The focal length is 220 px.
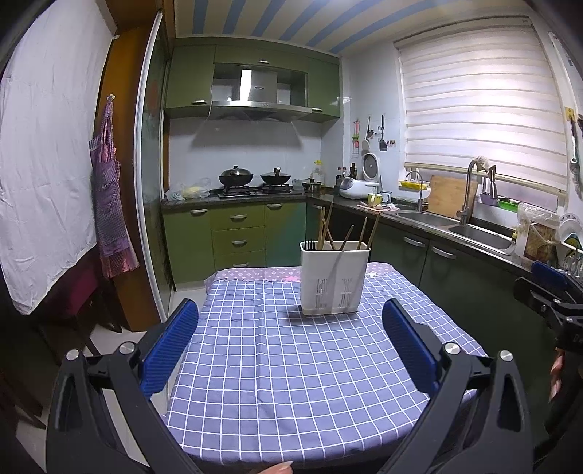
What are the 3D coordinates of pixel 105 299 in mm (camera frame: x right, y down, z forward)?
(-1289, 425, 1134)

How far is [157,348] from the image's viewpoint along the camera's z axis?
0.069 m

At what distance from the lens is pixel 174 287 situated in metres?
1.848

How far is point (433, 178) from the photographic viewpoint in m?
1.367

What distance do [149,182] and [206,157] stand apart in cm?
91.6

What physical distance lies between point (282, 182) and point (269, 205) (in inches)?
13.78

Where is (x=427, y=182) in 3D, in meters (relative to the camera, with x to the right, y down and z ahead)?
(1.089, -0.445, 1.487)

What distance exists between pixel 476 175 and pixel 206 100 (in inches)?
86.66

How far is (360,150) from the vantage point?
6.762 feet

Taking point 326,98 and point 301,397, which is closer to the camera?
point 301,397

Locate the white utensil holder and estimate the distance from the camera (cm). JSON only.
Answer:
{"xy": [333, 279], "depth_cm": 46.1}

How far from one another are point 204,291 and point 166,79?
1974mm

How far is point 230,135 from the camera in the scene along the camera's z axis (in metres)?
2.126

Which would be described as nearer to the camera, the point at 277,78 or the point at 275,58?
the point at 275,58

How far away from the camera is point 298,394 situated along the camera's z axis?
11.25 inches

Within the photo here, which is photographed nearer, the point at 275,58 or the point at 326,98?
the point at 275,58

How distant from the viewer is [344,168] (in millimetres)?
2206

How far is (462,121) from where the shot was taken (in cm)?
105.7
